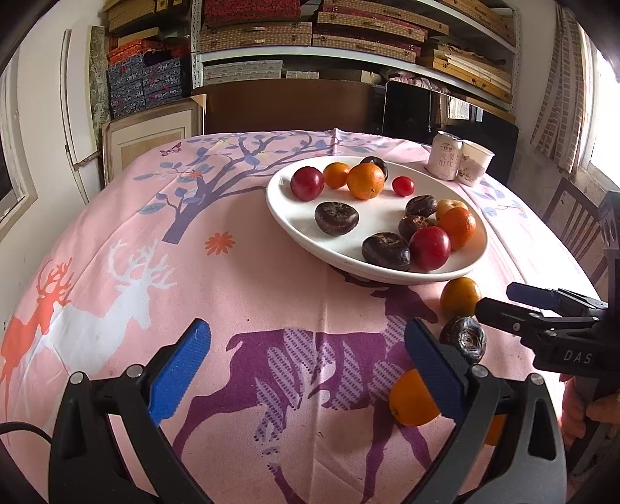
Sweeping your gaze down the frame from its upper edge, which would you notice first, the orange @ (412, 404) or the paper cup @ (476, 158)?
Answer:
the paper cup
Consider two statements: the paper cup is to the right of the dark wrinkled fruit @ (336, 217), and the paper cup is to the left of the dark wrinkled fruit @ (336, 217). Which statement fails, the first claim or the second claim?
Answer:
the second claim
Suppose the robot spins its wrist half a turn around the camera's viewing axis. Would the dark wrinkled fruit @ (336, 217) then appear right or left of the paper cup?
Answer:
right
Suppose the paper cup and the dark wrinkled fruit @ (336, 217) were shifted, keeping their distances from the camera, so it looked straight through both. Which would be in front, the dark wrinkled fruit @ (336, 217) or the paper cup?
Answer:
the dark wrinkled fruit
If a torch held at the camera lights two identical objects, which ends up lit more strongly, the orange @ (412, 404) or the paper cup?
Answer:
the orange
